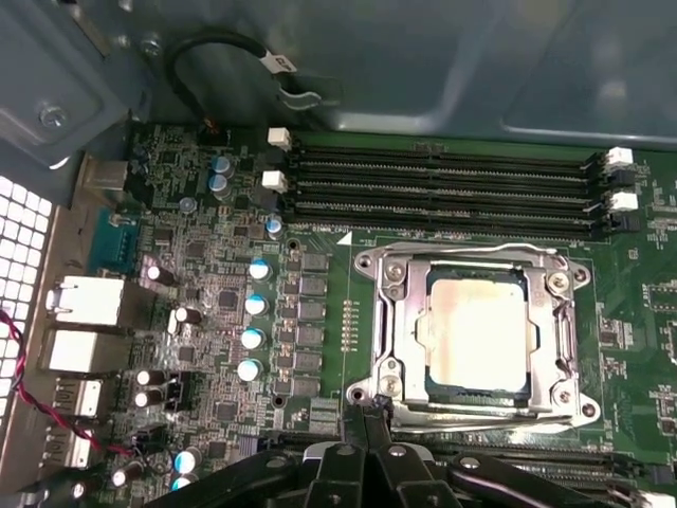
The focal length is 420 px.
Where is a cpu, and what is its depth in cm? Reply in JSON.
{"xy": [476, 331], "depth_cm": 17.1}
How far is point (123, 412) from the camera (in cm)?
17.1
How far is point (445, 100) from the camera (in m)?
0.18
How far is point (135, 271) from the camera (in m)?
0.18
